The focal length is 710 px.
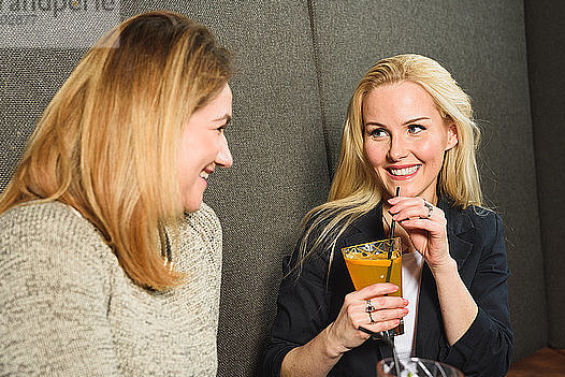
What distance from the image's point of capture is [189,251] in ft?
4.70

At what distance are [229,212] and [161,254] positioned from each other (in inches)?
17.2

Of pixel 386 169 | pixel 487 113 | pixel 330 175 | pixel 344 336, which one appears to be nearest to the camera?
pixel 344 336

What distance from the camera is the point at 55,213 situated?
1.11 m

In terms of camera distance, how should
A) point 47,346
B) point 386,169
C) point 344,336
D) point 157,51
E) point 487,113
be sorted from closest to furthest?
point 47,346 → point 157,51 → point 344,336 → point 386,169 → point 487,113

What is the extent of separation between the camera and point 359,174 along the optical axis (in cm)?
189

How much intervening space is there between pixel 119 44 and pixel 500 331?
1117 millimetres

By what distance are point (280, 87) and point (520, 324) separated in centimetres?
165

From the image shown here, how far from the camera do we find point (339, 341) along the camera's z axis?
150cm

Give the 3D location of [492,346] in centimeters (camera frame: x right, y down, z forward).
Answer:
(49, 37, 167)

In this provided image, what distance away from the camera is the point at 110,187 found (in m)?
1.16

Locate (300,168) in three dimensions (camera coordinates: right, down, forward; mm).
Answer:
(50, -58, 2013)

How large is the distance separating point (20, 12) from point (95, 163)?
0.45 m

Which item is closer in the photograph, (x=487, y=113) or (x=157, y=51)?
(x=157, y=51)

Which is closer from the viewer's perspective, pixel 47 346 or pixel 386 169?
pixel 47 346

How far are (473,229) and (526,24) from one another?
169 centimetres

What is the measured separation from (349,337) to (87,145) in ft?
2.21

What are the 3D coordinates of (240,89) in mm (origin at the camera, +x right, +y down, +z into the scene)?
(-109, -254, 1830)

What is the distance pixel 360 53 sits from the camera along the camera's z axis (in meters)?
2.27

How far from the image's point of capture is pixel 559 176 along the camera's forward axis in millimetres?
3083

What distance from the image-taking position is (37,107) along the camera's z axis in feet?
4.67

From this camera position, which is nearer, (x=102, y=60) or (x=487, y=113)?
(x=102, y=60)

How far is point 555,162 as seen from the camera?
309 centimetres
